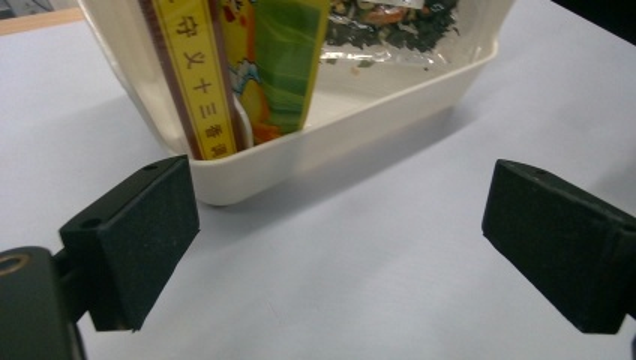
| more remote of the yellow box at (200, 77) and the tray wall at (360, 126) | The tray wall |
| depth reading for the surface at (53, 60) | 24.2 cm |
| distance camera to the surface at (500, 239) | 8.9 cm |
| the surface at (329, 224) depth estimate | 18.7 cm |
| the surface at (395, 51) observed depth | 22.9 cm |
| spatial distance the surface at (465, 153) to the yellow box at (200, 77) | 18.6 cm |
